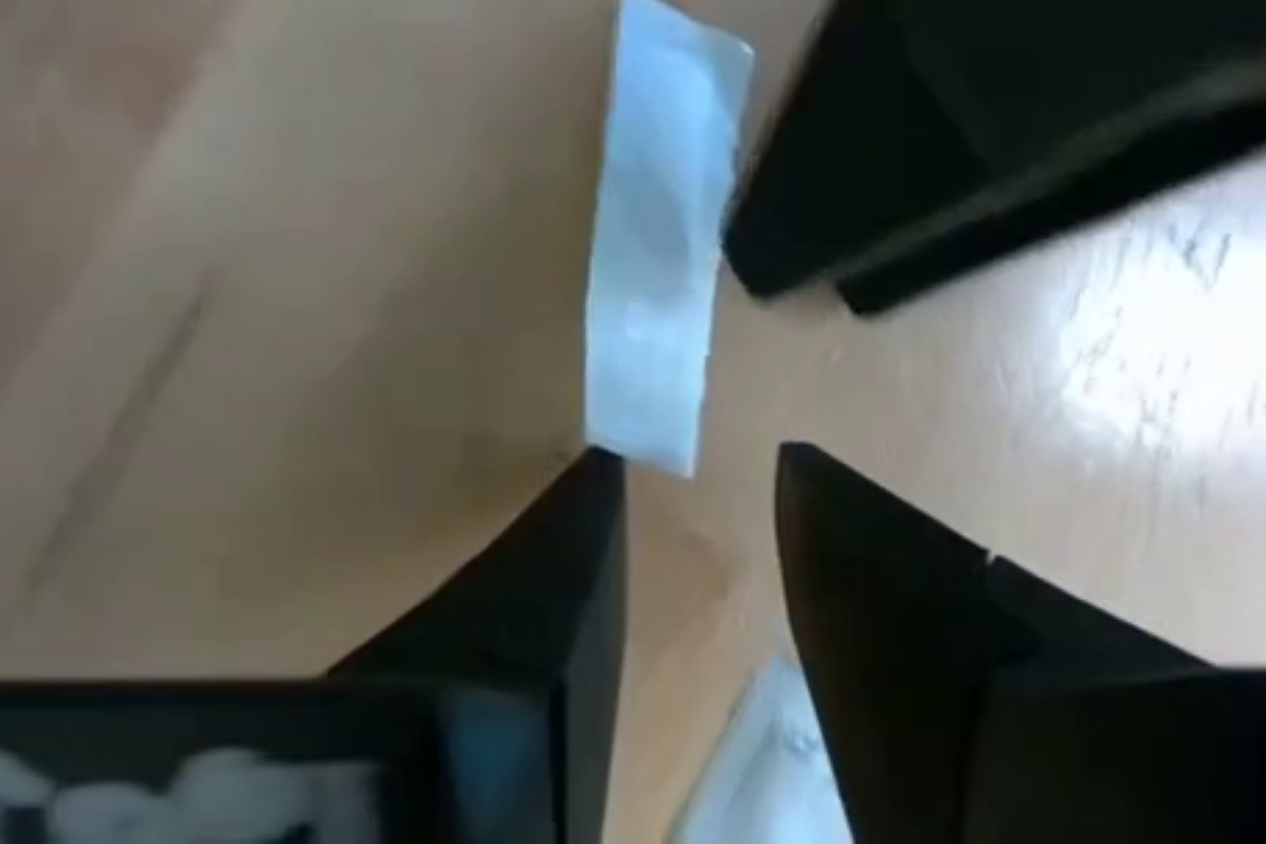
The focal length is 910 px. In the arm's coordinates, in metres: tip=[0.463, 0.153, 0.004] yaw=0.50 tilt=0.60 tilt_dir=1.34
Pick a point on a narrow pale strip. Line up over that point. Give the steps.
Narrow pale strip: pixel (662, 234)
Spot straight below the gripper: (679, 485)
Error right in the picture ≈ -0.004 m
Error up in the picture ≈ 0.033 m
Picture right, in the arm's axes = (cos(yaw), sin(yaw)) = (cos(0.50), sin(0.50)) = (0.878, 0.479)
Picture up, in the arm's axes = (-sin(yaw), cos(yaw)) = (-0.479, 0.878)
Move = error right × picture right + error up × picture up = -0.004 × (0.878, 0.479) + 0.033 × (-0.479, 0.878) = (-0.019, 0.027) m
Target = tip + move = (0.463, 0.153) + (-0.019, 0.027) = (0.444, 0.180) m
Length of the move = √((-0.019)² + 0.027²) = 0.033 m
Lined up before moving (within 0.02 m)? 0.033 ≥ 0.02, so no
